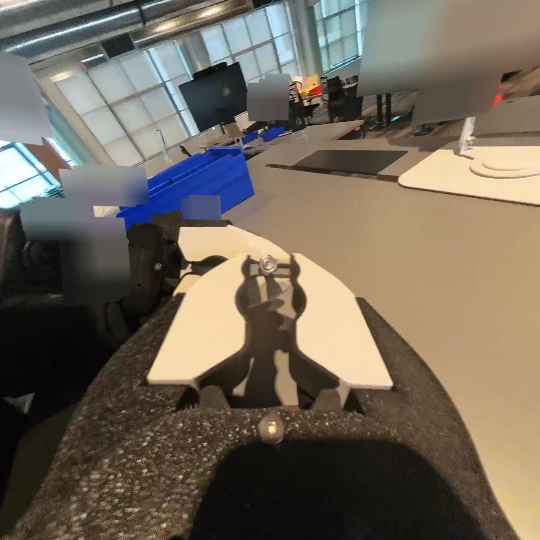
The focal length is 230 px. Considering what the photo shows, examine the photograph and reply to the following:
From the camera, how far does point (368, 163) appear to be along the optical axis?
45.6cm

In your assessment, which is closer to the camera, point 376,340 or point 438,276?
point 376,340

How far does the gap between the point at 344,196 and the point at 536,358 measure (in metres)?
0.305

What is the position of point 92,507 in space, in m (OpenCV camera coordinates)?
(-0.030, 0.040, 0.038)

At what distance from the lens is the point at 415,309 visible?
0.200 metres

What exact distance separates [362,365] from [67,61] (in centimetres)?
681.5

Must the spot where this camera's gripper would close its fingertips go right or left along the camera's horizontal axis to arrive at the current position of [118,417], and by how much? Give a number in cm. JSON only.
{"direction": "left", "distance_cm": 3.5}

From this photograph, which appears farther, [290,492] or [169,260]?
[169,260]

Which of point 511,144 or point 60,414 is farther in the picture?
point 511,144

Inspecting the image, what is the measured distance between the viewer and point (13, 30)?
2.796 metres

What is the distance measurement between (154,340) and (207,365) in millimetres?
20

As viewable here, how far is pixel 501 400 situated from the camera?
0.140 meters

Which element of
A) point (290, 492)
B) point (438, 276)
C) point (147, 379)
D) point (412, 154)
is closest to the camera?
point (290, 492)

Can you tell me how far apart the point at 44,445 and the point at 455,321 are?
0.395 meters

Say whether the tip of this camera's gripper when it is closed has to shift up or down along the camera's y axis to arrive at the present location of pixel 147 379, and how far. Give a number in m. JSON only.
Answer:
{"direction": "down", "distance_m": 0.040}

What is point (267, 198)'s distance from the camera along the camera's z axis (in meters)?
0.498

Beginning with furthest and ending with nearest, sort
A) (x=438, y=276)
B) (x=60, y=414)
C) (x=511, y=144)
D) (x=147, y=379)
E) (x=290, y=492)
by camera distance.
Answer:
(x=511, y=144) > (x=60, y=414) > (x=438, y=276) > (x=147, y=379) > (x=290, y=492)

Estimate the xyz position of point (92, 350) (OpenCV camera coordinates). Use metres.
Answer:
(-0.195, 0.088, 0.249)

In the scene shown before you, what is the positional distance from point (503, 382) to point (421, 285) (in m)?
0.090

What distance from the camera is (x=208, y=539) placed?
36mm

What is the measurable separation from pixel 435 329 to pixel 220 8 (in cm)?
686.0

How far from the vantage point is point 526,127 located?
3.385ft

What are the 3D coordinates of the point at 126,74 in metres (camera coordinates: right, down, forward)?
(-3.098, -4.226, 4.908)

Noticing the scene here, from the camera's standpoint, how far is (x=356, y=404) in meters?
0.059

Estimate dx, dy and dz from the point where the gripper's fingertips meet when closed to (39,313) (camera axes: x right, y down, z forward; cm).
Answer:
(-22.9, 5.4, 8.2)

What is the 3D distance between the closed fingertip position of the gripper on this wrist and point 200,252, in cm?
5.5

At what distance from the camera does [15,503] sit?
19.1 centimetres
